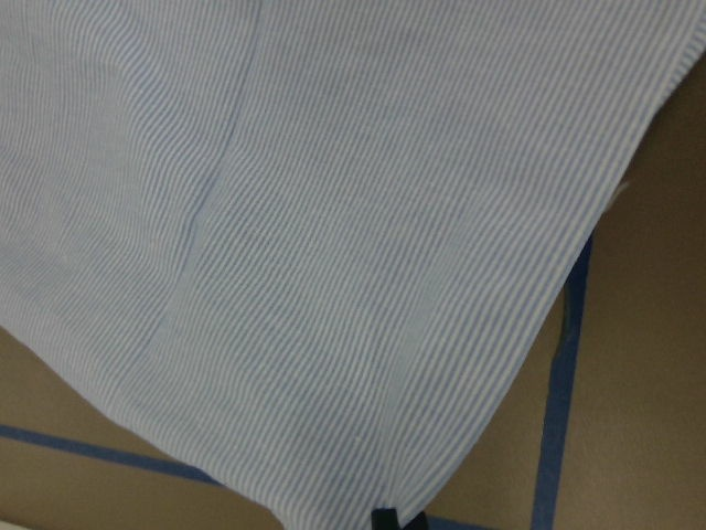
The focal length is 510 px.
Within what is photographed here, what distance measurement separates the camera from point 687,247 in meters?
0.193

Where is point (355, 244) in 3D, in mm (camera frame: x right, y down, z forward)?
(1, -8, 220)

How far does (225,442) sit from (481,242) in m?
0.141

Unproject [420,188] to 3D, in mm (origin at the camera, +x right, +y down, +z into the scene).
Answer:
(28, -31, 212)

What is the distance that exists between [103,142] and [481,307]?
0.206 metres

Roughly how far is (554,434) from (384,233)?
4.59 inches

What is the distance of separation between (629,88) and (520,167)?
0.046 m

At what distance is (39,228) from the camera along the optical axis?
10.96 inches

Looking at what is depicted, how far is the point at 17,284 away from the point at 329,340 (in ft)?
0.625

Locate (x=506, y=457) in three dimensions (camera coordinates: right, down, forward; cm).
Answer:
(7.0, 8.9, 23.4)

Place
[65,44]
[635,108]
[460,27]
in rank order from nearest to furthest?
[635,108] → [460,27] → [65,44]

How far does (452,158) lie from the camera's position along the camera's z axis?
0.682 ft

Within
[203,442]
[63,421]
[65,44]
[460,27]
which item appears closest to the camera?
[460,27]

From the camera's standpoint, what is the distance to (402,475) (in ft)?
0.583

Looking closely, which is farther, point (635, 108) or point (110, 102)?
point (110, 102)

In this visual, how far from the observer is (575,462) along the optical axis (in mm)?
225

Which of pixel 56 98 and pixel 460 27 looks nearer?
pixel 460 27

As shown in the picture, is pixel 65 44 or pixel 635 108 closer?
pixel 635 108

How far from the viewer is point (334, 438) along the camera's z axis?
202 millimetres

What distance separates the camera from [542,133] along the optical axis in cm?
19.2

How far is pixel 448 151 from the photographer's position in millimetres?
209

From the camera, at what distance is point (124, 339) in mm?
257

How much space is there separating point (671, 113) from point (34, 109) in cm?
30.0
